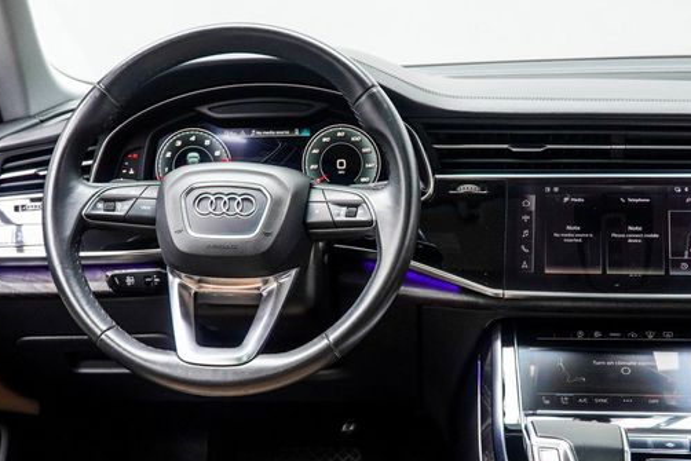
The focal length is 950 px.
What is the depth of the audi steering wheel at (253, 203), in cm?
96.4
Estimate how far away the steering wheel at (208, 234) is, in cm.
96.4
